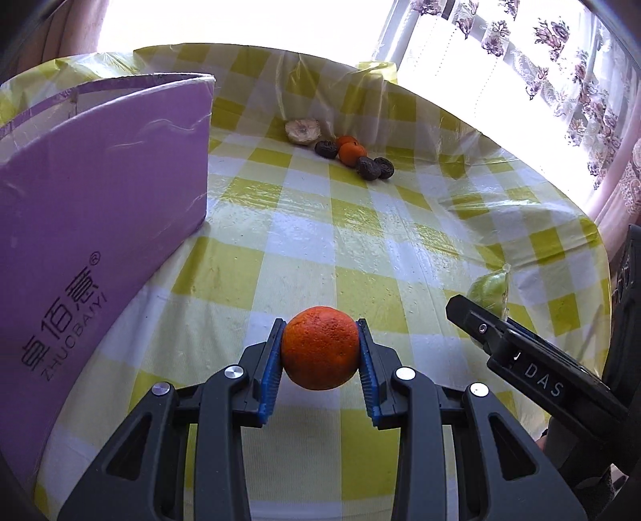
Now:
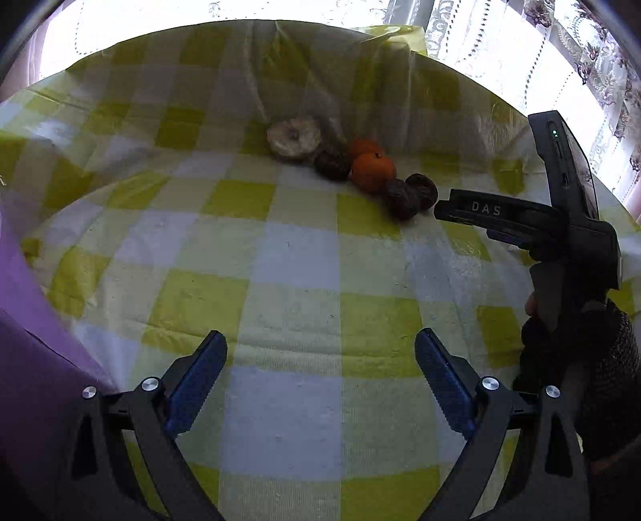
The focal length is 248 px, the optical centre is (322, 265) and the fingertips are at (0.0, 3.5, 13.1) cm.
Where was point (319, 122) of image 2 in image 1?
[319, 123]
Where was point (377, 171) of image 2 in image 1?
[355, 152]
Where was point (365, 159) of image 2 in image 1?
[347, 145]
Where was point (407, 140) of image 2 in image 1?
[377, 139]
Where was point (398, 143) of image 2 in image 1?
[370, 140]
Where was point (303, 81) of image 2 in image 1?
[312, 95]
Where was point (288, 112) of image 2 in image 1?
[299, 115]
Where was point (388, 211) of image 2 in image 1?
[361, 177]
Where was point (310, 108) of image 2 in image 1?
[314, 114]
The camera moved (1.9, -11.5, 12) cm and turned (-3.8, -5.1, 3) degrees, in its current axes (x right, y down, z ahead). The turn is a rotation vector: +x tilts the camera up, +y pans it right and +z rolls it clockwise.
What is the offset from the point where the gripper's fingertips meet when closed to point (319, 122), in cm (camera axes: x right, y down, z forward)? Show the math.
Same point in image 1: (319, 123)
Lens distortion: too large to triangulate
Depth ≈ 25.9 cm
Right of the camera ≈ -0.4 cm
Down from the camera ≈ -17.0 cm
From the fingertips = (right, down, depth) - fingertips = (-0.4, -17.0, 25.9) - (0.0, 3.5, 13.1) = (-0.4, -20.5, 12.8) cm
Between the fingers? no
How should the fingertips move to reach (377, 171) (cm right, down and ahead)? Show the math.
Same point in image 1: (355, 152)
Lens distortion: too large to triangulate
Depth ≈ 22.4 cm
Right of the camera ≈ 5.4 cm
Down from the camera ≈ -9.2 cm
From the fingertips = (right, down, depth) - fingertips = (5.4, -9.2, 22.4) - (0.0, 3.5, 13.1) = (5.4, -12.7, 9.3) cm
Between the fingers? no
